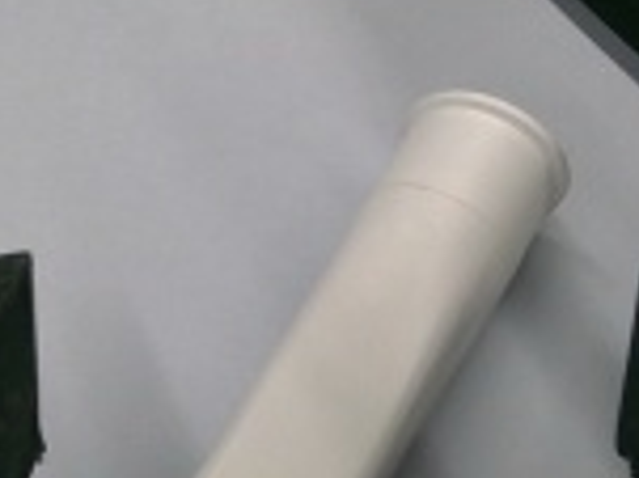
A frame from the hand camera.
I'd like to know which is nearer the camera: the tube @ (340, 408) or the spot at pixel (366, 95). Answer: the tube @ (340, 408)
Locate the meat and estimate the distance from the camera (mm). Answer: meat not visible
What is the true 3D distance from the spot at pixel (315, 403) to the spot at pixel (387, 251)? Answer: around 24 mm
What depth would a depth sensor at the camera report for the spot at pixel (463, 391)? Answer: around 139 mm
